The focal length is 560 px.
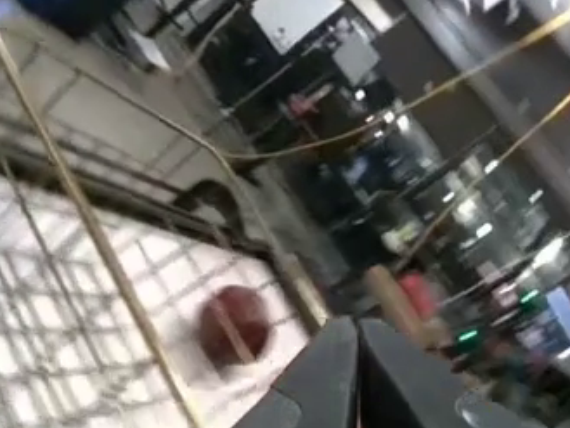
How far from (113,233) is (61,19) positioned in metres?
3.357

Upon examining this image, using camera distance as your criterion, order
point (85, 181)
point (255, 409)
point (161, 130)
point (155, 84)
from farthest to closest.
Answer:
1. point (155, 84)
2. point (161, 130)
3. point (85, 181)
4. point (255, 409)

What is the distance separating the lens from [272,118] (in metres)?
5.136

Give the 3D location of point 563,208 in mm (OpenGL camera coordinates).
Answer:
(2252, 41, -4450)

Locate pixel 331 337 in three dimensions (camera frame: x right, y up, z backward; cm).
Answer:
(0.8, -2.1, -9.4)

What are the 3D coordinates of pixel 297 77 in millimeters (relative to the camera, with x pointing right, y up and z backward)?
(112, 1203, -5049)

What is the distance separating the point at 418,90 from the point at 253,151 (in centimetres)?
153.6

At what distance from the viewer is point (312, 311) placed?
831 mm

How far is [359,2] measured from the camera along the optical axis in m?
4.941

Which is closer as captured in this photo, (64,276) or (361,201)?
(64,276)

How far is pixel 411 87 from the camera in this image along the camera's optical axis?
479.3cm

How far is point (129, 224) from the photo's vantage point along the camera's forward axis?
0.528 metres

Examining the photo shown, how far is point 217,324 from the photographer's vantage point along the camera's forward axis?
47.7cm

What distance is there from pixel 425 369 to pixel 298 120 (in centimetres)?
500.5

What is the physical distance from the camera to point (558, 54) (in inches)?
177.48

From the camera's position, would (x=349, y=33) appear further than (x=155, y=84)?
Yes

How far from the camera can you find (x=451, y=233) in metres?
4.635

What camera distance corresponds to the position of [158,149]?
11.900ft

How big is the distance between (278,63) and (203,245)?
4667mm

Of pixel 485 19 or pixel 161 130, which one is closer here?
pixel 161 130

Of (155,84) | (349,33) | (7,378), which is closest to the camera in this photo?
(7,378)

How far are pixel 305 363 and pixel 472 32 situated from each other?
16.719 feet

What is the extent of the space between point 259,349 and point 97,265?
0.154m
